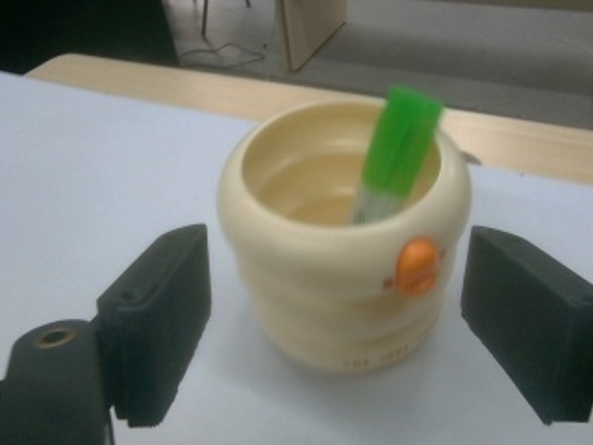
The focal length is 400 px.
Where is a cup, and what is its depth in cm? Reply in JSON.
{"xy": [343, 280], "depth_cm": 13.7}
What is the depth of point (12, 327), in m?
0.24
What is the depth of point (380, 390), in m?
0.19
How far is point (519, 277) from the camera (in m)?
0.08
